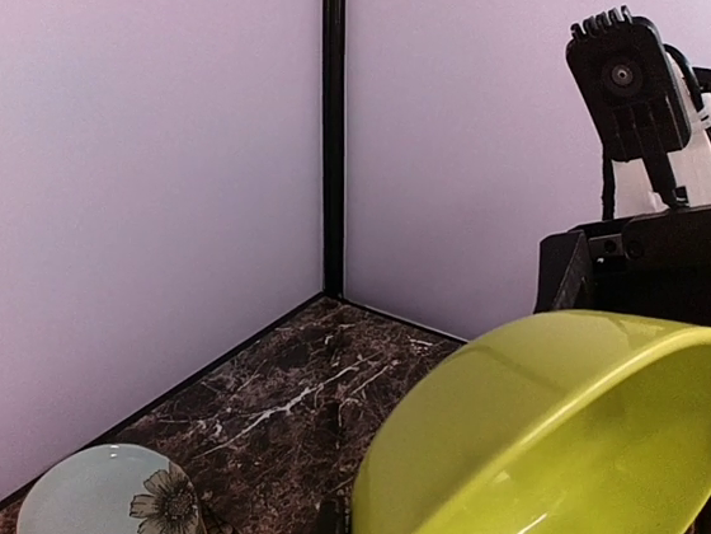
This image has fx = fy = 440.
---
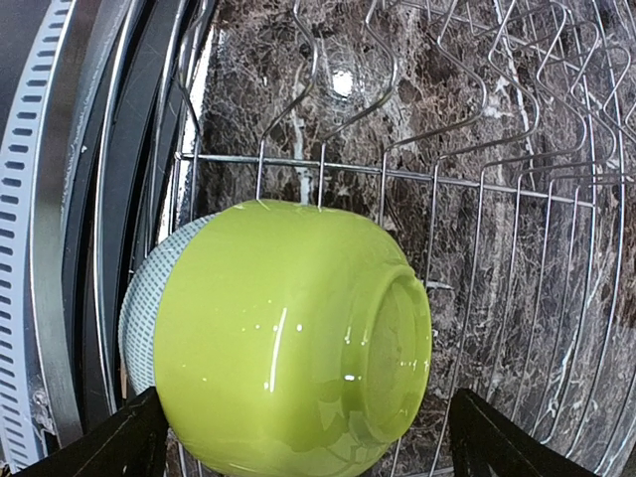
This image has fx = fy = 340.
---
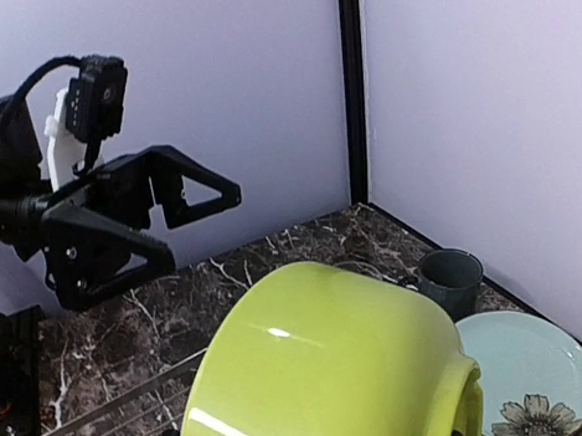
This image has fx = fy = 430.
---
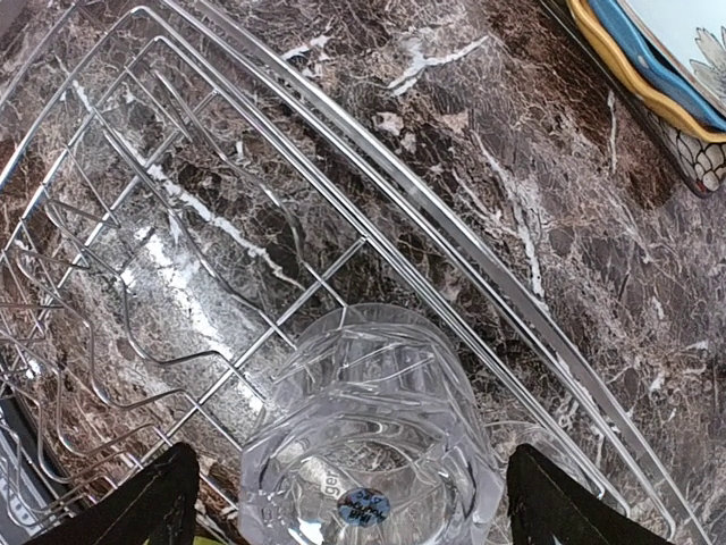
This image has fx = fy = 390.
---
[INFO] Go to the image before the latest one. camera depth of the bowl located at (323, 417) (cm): 7.9
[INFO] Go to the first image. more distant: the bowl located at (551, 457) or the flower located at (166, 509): flower
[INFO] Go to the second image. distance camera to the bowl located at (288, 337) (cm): 7.4
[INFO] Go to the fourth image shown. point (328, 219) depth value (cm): 19.7
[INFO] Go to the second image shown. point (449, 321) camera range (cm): 20.4
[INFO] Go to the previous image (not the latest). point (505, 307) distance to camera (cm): 58.3
